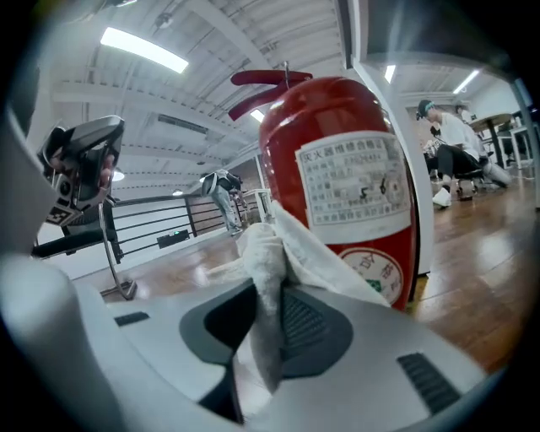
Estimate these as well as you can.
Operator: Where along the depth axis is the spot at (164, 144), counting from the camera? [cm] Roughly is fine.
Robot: 287cm
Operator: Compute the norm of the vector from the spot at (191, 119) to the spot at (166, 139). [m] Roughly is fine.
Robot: 1.34m
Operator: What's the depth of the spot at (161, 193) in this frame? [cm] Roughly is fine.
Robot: 557cm
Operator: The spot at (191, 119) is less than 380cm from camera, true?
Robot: yes
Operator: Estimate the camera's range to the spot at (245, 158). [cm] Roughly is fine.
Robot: 471cm
